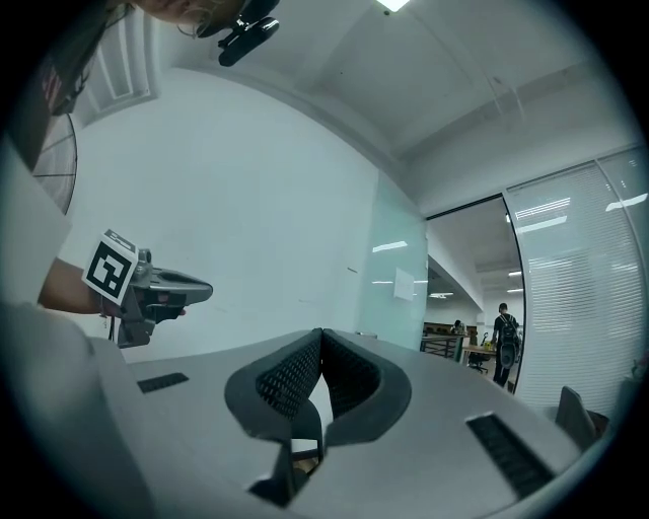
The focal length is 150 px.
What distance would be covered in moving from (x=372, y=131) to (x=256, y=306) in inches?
92.05

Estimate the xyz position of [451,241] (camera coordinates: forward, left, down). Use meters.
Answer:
(2.451, -2.442, -0.291)

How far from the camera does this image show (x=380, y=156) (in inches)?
68.46

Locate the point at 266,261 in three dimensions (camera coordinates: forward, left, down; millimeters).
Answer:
(740, 295, 21)

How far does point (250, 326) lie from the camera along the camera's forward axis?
65.0 centimetres

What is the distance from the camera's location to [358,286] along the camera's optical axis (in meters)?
1.013

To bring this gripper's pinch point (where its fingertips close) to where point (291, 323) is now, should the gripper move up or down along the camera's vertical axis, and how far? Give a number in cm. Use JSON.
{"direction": "down", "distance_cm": 29.7}

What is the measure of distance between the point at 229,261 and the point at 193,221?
26.4cm

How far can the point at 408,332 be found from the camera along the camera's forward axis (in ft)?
3.568

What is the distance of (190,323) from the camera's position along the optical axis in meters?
0.511

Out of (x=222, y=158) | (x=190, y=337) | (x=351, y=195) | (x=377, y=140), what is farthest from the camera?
(x=377, y=140)

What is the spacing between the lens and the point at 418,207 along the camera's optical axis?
153.9 cm

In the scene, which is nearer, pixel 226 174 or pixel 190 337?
pixel 190 337

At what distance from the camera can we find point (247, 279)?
26.82 inches

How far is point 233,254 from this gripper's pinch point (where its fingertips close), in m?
0.704

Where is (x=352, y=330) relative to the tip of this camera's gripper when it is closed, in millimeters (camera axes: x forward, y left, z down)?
(831, -187, 433)

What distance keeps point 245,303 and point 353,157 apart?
4.544 feet

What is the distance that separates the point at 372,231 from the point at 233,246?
36.95 inches

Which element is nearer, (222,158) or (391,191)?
(222,158)

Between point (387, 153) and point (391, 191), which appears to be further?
point (387, 153)

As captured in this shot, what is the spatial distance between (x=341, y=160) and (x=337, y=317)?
3.873 ft

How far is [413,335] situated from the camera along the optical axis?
112.6 centimetres

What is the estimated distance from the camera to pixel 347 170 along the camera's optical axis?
1.138m

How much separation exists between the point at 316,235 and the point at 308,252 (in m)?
0.121

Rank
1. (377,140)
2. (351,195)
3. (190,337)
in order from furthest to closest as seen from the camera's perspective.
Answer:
(377,140), (351,195), (190,337)

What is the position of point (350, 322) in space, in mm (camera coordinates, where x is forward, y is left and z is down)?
(938, -164, 428)

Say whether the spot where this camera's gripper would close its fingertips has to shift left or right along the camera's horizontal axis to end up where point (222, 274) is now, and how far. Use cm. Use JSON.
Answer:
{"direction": "left", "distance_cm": 46.2}
